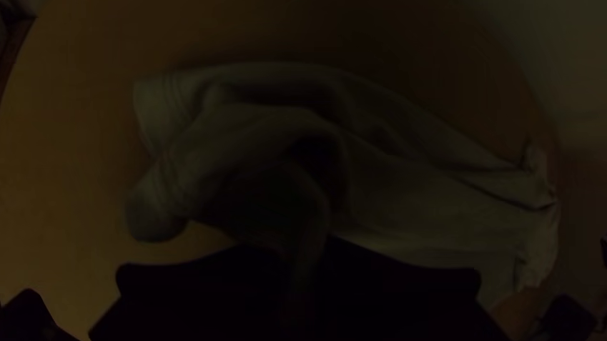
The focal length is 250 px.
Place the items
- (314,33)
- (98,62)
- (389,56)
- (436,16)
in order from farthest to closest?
(436,16) → (389,56) → (314,33) → (98,62)

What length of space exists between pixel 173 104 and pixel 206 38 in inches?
1.90

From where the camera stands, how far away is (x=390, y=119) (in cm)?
12.9

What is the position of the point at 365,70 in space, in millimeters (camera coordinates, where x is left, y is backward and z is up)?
(-40, -144, 63)

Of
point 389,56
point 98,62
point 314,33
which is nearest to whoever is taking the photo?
point 98,62

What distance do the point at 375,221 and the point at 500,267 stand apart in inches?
7.86

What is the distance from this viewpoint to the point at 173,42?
0.10 m

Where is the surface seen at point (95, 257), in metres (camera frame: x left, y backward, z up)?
(0.104, -0.085, -0.045)

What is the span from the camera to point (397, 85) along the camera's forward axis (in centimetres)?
15.3

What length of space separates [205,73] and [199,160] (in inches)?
1.53

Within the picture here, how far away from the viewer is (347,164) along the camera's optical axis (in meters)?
0.12

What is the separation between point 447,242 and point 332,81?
14.2 centimetres

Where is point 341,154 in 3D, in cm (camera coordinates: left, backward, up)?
(-1.8, -11.6, 0.7)

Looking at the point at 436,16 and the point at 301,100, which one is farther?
the point at 436,16

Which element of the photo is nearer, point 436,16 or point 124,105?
point 124,105

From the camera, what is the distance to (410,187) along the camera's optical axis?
137mm

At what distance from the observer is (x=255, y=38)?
0.12 m

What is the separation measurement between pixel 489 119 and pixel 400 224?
179 millimetres

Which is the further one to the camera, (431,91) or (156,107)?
(431,91)

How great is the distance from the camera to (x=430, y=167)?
144 mm

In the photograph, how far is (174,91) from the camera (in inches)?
3.43

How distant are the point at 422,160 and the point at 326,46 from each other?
9.1cm

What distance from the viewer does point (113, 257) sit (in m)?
0.09
